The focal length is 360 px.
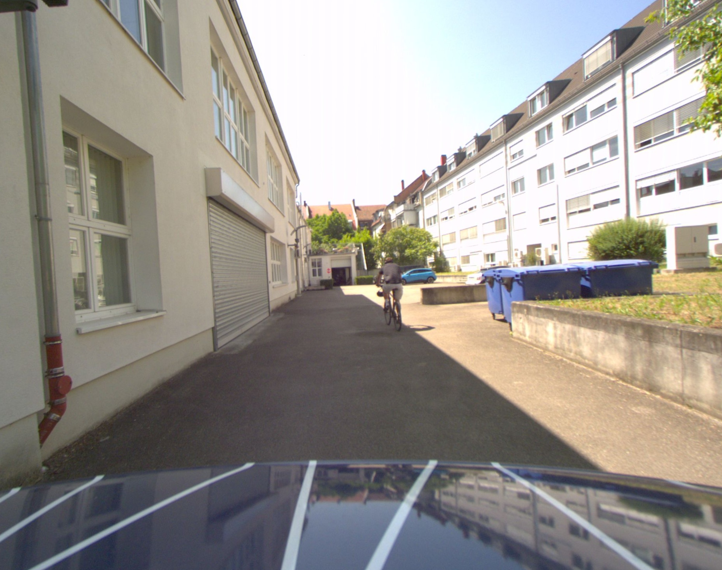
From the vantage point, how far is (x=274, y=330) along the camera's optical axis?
34.7 feet

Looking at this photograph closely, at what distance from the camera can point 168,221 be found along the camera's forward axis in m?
5.20

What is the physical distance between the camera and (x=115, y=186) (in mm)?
4553

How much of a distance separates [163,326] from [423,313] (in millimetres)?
9001

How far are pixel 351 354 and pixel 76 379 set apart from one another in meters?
4.66

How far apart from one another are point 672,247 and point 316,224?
64231mm

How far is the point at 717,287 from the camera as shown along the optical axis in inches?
378

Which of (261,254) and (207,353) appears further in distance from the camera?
(261,254)

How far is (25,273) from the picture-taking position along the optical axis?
2.52 m

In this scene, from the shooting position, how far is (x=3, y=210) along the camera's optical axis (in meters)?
2.29

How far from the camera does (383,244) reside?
4965 centimetres

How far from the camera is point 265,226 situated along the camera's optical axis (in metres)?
11.4

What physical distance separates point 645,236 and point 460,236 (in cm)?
2670

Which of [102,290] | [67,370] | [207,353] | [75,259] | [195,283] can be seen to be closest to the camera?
[67,370]

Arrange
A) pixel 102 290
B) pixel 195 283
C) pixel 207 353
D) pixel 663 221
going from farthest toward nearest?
pixel 663 221, pixel 207 353, pixel 195 283, pixel 102 290

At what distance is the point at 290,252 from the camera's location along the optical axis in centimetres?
2229

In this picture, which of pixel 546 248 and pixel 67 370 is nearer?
pixel 67 370

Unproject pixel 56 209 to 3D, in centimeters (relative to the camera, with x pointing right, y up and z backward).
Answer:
(-291, 72, -301)

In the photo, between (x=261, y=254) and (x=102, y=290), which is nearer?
(x=102, y=290)

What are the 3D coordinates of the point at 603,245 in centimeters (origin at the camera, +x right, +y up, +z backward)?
(1141, 192, -1897)

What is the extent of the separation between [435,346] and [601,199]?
23.6 meters

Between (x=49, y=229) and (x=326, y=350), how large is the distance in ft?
17.4

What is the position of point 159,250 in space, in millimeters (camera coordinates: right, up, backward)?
(-3003, 510, -4868)
